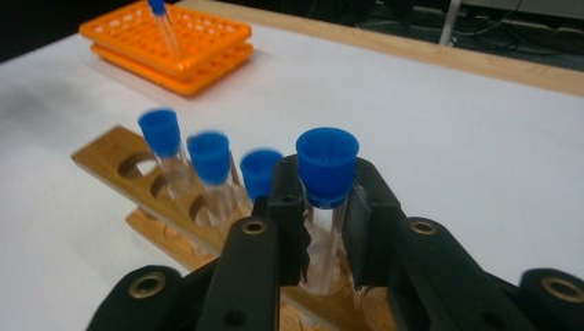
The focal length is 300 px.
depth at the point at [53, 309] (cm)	20.5
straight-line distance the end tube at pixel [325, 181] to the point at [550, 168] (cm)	27.1
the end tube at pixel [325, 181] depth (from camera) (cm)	8.0
